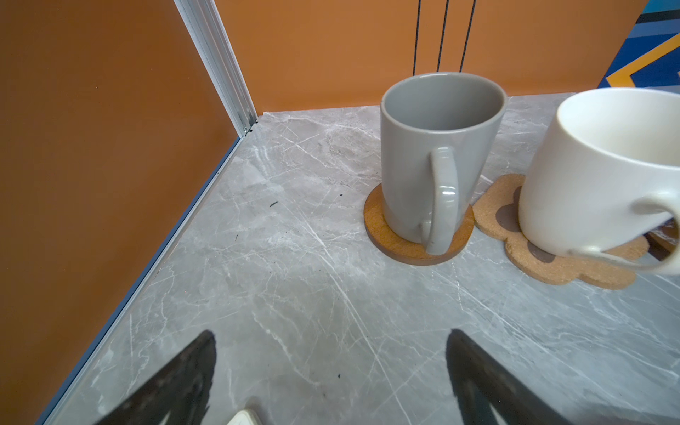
Q1. Length of the straight line joining the paw-shaped coaster seen at (574, 270) and the brown disc coaster seen at (379, 232)?
1) 16 centimetres
2) 27 centimetres
A1. 1

Q2. Length of the straight line joining the bench seen at (258, 265) and the white cup seen at (596, 176)?
1) 14 centimetres
2) 27 centimetres
3) 99 centimetres
4) 52 centimetres
A2. 2

Q3. Length of the straight line joining the grey cup seen at (437, 147) and the spot at pixel (563, 275)?
1) 16 centimetres
2) 6 centimetres
3) 10 centimetres
4) 26 centimetres
A3. 1

Q4. Length of the straight line joining the spot at pixel (328, 349) and the spot at pixel (117, 282)?
1) 27 centimetres
2) 16 centimetres
A4. 1

Q5. Length of the straight line joining the spot at pixel (196, 201) and the spot at pixel (500, 351)?
1) 29 centimetres
2) 20 centimetres
3) 42 centimetres
A5. 3

Q6. Length of the straight line joining the spot at pixel (539, 75) and the spot at pixel (371, 131)?
1) 28 centimetres
2) 15 centimetres
3) 8 centimetres
4) 4 centimetres
A6. 1

